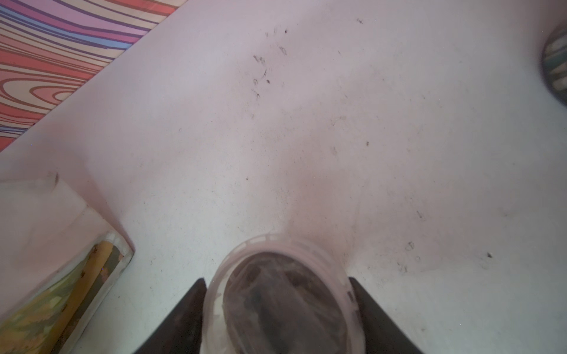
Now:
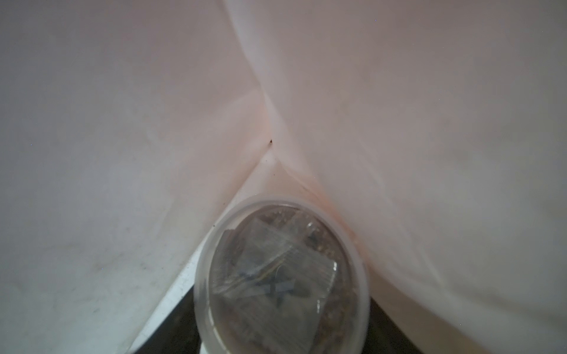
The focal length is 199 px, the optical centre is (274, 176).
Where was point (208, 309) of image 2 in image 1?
moved
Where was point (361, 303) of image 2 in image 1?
on the gripper
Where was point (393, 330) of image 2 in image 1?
on the gripper
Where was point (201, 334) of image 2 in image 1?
on the gripper
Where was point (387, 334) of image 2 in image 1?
on the gripper
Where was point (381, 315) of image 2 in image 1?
on the gripper
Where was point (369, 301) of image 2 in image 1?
on the gripper
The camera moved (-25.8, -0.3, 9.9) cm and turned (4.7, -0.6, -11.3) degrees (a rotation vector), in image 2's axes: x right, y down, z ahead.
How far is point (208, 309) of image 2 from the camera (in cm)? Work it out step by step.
In image 1: it moved, so can't triangulate
Depth by eye ≈ 7.9 cm
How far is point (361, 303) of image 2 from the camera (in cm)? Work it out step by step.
In image 1: it moves with the camera, so can't triangulate
Depth by eye ≈ 7.9 cm
